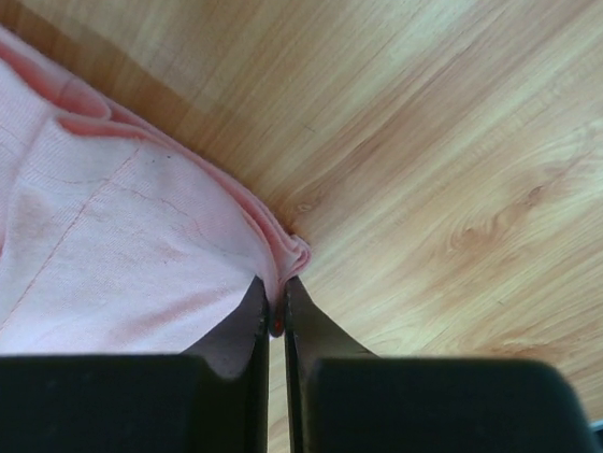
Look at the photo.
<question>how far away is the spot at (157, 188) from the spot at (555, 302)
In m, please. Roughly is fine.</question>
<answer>Looks like 0.16 m.</answer>
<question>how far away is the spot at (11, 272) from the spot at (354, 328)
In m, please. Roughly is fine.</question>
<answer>Looks like 0.13 m.</answer>
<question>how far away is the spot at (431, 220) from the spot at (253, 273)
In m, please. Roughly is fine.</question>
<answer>Looks like 0.06 m.</answer>
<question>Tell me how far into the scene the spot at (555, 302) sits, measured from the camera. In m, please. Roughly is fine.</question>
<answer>0.17 m or so.</answer>
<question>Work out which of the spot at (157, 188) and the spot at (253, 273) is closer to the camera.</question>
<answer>That's the spot at (157, 188).</answer>
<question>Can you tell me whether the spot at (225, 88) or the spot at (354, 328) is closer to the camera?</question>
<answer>The spot at (225, 88) is the nearer one.</answer>
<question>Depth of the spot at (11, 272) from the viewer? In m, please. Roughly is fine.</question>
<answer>Depth: 0.14 m.</answer>
